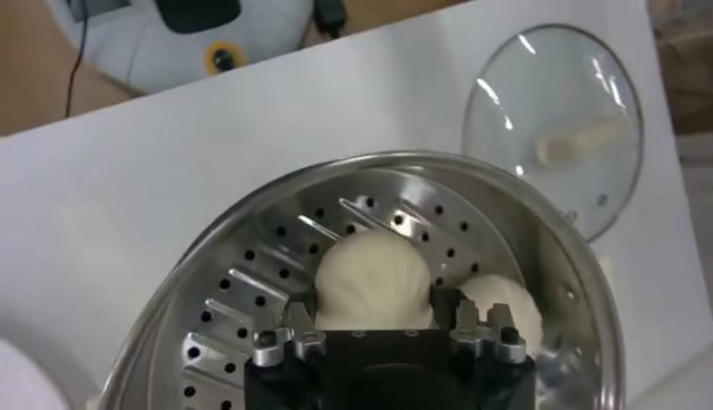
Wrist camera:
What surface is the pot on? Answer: It is on a white tabletop.
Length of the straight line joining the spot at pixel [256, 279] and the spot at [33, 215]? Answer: 237 mm
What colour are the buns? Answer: Creamy white
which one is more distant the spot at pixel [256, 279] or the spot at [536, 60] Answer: the spot at [536, 60]
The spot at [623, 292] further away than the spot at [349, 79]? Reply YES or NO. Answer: YES
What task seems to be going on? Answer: Handling buns in a steamer
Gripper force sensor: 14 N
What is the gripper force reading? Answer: The gripper force reading is 14 N.
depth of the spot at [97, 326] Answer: 336 mm
